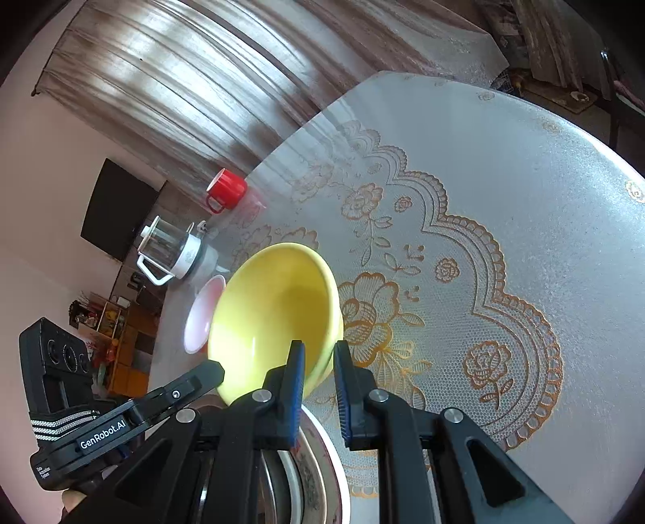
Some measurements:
Tell me if the spot at pixel (x=301, y=239) is farther away than the spot at pixel (x=214, y=344).

Yes

Is the spot at pixel (x=125, y=353) less than 4m out from the lens?

Yes

Tell me how far into the scene the spot at pixel (x=334, y=343) sits, measured from the camera.

About 0.118m

Need the farther of the spot at pixel (x=296, y=352) and the spot at pixel (x=492, y=125) from the camera.

The spot at pixel (x=492, y=125)

Estimate the true distance between the spot at pixel (x=296, y=352) and the spot at pixel (x=301, y=239).

About 0.231m

